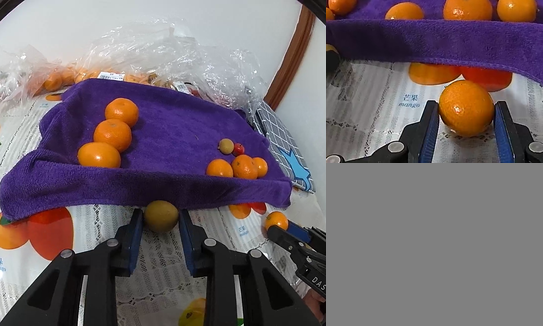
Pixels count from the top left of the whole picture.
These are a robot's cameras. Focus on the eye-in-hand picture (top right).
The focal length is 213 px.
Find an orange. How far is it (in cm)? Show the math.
Location: (466, 108)
Opposite edges: (442, 91), (489, 125)
Span in the image = sqrt((489 - 442)^2 + (125 - 91)^2) = 58 px
Physical span ≈ 3.2 cm
Distance = focal length * physical span / span in the image = 213 * 3.2 / 58 = 11.8 cm
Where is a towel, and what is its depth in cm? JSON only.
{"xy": [448, 39], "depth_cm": 15.1}
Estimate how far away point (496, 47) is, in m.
0.145
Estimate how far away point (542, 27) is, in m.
0.129
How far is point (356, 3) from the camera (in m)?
0.253
